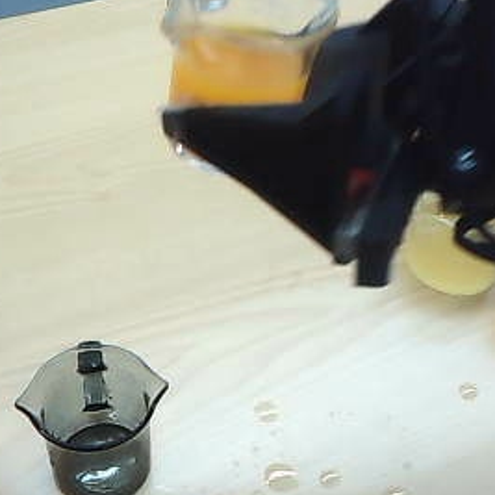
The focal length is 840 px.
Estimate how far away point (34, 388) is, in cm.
39.0
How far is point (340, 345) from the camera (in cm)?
48.8
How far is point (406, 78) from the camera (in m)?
0.259
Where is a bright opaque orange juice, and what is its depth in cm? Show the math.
Pixel: (219, 67)
Opposite edges: (172, 69), (306, 66)
Apparent size = √((306 - 172)² + (69 - 66)²) = 134 px
Real size ≈ 4.8 cm
Distance = focal length · real size / apparent size = 840 · 4.8 / 134 = 30.1 cm
